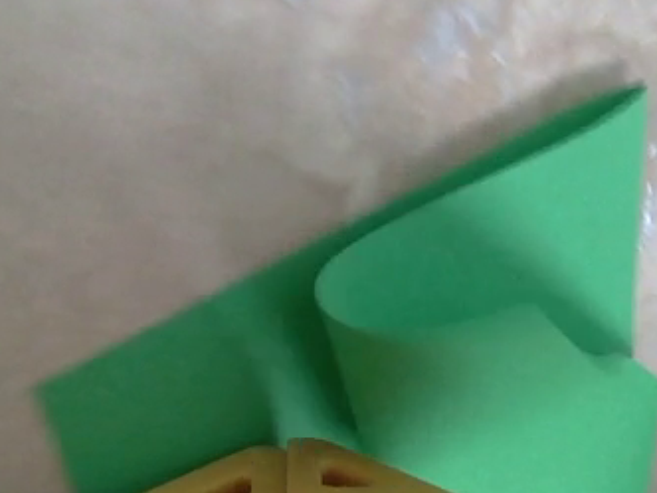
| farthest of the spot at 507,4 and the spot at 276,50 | spot at 507,4 |
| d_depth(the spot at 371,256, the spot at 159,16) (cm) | 2.3 |
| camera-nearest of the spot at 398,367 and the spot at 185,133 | spot at 185,133 |
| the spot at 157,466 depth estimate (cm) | 8.4 |
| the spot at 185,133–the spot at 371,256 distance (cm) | 2.9 |
